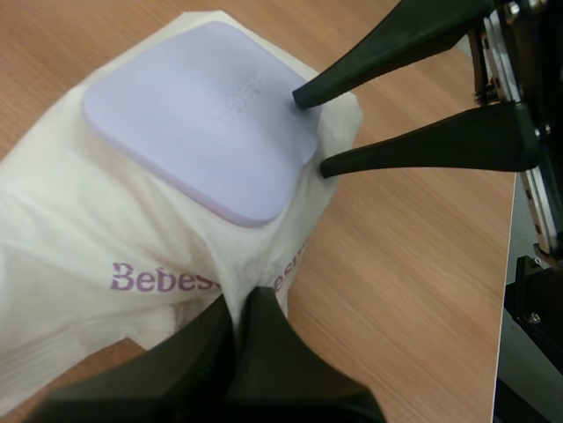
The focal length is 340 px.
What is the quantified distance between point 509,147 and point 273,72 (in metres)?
0.095

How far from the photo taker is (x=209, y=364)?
0.069 meters

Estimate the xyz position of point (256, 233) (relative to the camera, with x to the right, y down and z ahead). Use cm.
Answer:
(-1.1, 0.8, 11.5)

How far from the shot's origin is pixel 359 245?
9.10 inches

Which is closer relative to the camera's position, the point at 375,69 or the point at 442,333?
the point at 375,69

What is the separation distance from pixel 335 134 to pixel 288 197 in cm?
5.5

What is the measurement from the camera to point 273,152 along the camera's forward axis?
12.5 centimetres

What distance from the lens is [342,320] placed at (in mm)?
195

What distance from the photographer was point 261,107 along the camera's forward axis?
13.4 cm

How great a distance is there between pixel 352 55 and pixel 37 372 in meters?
0.154

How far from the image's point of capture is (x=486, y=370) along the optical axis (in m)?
0.223

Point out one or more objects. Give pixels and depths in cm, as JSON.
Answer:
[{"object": "wrap", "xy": [106, 229], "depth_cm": 10.8}, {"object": "lid", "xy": [201, 115], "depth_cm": 11.8}]

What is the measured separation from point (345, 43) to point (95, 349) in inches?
14.76

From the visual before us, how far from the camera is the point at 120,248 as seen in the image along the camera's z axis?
0.357ft

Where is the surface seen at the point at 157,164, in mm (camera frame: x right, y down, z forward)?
(-39, -14, 102)

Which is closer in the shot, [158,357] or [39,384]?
[158,357]

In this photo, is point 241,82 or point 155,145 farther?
point 241,82

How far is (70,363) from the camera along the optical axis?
4.84 inches
